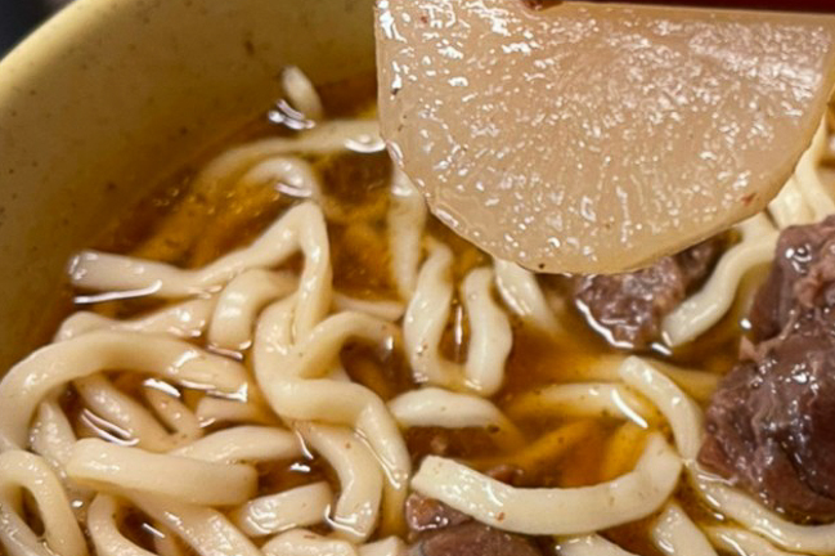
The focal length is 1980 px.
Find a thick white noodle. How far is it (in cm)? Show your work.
Location: (555, 501)
Endpoints: (416, 491), (670, 493)
Size in the image = sqrt((670 - 416)**2 + (493 - 491)**2) = 254 px
True size ~ 3.7 cm
Depth = focal length * true size / size in the image = 1980 * 3.7 / 254 = 28.8 cm
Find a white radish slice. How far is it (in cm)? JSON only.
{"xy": [601, 74], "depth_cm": 25.3}
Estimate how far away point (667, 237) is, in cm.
24.9
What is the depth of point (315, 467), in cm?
29.4
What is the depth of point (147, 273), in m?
0.312
